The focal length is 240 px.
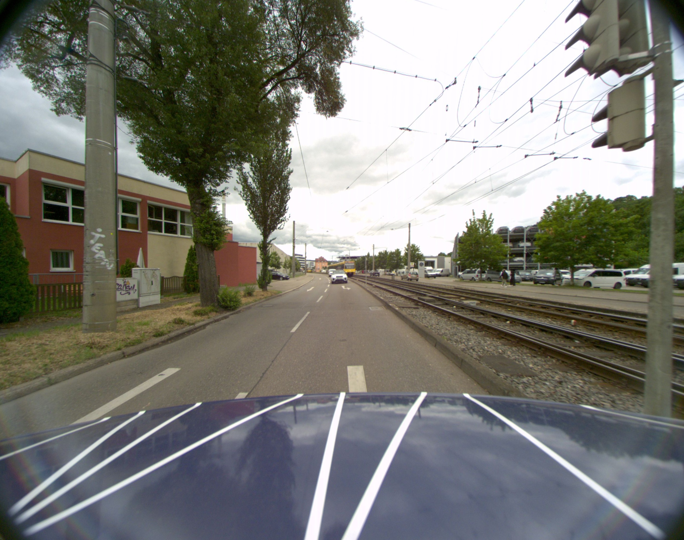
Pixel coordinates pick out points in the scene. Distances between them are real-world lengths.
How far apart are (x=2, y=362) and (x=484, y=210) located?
129 feet

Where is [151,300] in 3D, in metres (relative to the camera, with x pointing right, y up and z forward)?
(-8.30, -1.22, 10.37)

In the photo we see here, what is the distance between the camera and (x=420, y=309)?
1032 centimetres

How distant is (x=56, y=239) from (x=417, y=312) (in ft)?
56.7

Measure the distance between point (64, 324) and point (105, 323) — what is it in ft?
13.3

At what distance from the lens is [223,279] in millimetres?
19562

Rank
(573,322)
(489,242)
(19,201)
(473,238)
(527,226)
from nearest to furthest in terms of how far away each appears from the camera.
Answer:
(573,322) < (19,201) < (489,242) < (473,238) < (527,226)

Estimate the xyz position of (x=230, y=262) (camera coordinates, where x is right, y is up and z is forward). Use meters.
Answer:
(-9.46, 0.87, 20.07)

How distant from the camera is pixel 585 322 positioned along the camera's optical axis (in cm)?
786

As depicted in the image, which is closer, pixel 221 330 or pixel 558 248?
pixel 221 330

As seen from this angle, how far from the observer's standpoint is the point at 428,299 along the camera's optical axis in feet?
40.7

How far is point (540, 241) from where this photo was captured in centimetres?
2300

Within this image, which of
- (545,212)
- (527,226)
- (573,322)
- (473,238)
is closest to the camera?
(573,322)

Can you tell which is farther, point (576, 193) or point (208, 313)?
point (576, 193)

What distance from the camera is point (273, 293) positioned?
16.2 metres

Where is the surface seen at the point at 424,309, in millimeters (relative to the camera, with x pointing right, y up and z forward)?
(3420, -1577, 10143)

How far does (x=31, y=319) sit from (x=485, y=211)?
39.5 m

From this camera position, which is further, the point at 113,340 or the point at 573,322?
the point at 573,322

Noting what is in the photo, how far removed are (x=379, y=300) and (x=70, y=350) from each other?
10.3 meters

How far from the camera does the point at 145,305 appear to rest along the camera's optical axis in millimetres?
10059

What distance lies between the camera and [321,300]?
13.6m

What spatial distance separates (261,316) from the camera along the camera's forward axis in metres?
9.23

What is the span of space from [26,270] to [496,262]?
126ft
